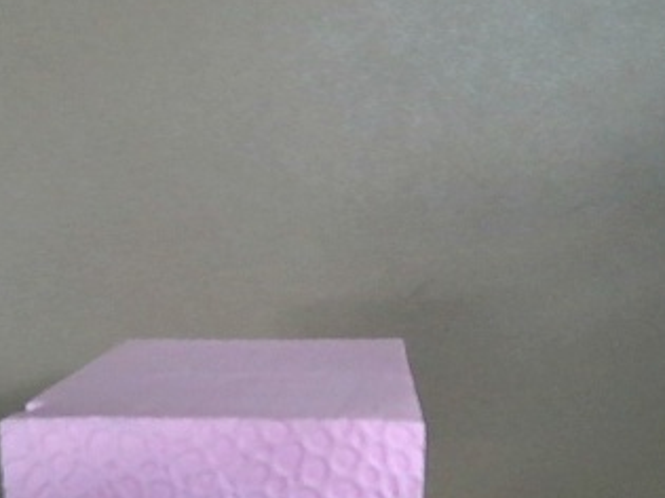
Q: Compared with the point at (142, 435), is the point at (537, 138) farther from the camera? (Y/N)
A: Y
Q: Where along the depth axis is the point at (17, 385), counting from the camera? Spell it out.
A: twenty-six centimetres
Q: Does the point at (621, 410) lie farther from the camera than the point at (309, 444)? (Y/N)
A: Y
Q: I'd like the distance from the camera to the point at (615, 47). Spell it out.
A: thirty centimetres
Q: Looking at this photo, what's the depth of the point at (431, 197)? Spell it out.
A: twenty-nine centimetres
